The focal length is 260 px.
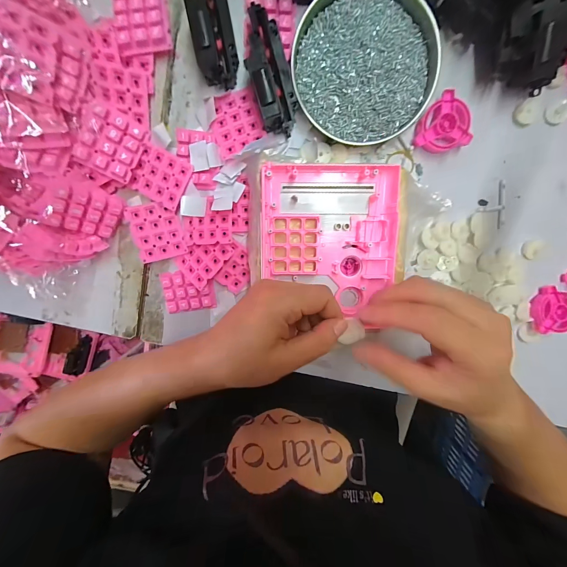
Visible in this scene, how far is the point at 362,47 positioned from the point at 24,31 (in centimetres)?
28.0

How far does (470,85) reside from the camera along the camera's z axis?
0.877 ft

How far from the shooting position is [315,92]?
0.261m

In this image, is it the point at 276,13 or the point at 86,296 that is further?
the point at 86,296

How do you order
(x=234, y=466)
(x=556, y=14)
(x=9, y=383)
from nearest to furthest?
1. (x=234, y=466)
2. (x=556, y=14)
3. (x=9, y=383)

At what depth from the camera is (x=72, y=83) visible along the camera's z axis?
0.736 ft

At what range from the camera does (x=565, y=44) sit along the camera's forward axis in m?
0.231

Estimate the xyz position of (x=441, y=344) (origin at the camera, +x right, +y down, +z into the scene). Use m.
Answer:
(0.094, 0.036, 0.153)

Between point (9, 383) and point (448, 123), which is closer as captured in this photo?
point (448, 123)

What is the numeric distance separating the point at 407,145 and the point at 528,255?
19.1 cm

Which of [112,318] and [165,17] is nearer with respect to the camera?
[165,17]

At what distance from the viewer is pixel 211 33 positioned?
0.230 m

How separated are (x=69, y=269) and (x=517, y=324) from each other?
20.23 inches

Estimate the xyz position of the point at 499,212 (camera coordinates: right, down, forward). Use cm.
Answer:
(24.3, -8.0, 29.1)

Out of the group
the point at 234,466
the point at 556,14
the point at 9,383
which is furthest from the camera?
the point at 9,383

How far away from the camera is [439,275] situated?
30.3 centimetres

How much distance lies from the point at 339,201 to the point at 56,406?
334 mm

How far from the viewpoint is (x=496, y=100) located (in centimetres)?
26.9

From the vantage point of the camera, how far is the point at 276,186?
0.838 ft

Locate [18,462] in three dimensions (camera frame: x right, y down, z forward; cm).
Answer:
(-22.1, 14.9, 21.6)

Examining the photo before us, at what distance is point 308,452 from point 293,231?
7.82 inches

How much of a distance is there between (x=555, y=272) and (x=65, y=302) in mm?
582

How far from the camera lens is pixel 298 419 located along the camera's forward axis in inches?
9.84
